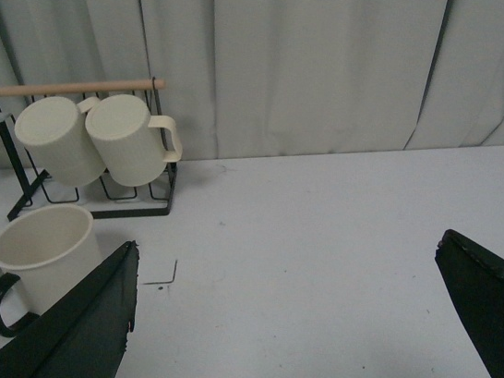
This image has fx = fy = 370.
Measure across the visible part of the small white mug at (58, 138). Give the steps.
Real size ~ 11.2 cm
Endpoints: (54, 96), (63, 184)
Apparent size = sqrt((63 - 54)**2 + (184 - 96)**2) = 88 px
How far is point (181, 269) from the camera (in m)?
0.43
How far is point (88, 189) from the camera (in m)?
0.55
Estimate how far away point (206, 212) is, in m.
0.52
